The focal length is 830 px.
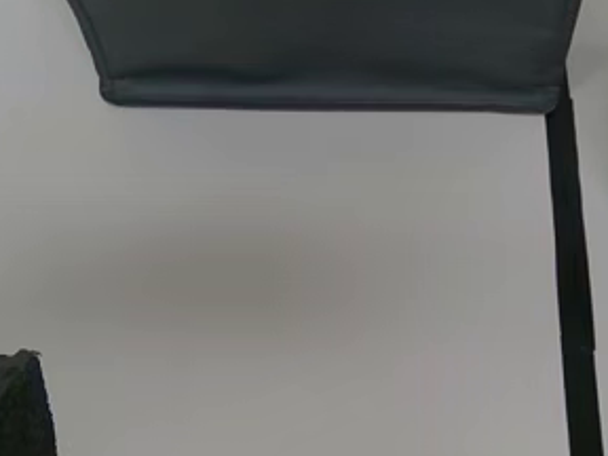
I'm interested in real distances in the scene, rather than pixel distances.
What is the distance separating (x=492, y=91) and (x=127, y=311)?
26.5cm

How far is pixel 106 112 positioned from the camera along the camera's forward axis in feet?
1.864

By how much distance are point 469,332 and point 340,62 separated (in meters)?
0.186

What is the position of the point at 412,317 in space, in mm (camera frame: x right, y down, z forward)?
(63, 52, 473)

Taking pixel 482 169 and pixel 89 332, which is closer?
pixel 89 332

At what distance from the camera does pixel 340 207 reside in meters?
0.516

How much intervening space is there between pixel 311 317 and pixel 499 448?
130mm

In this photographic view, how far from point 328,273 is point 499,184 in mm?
123

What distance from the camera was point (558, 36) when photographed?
0.493 meters

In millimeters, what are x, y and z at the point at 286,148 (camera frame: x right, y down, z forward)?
(-10, -49, 542)

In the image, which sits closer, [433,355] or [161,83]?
[433,355]

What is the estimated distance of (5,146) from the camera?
0.561 metres

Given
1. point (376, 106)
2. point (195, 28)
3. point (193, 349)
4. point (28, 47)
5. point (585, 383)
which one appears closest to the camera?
point (585, 383)

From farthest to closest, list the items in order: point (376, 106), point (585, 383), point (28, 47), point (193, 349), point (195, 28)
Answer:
point (28, 47) → point (376, 106) → point (195, 28) → point (193, 349) → point (585, 383)

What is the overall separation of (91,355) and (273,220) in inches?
5.20

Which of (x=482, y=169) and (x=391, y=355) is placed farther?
(x=482, y=169)

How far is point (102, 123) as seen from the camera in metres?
0.564

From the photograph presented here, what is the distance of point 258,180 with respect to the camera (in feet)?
1.741

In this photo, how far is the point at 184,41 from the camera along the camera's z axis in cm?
52.2

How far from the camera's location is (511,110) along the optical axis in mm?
541

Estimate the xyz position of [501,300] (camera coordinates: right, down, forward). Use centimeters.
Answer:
(11.5, 4.2, 47.4)

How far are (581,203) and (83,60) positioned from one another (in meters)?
0.345

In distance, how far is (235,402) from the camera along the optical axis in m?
0.456
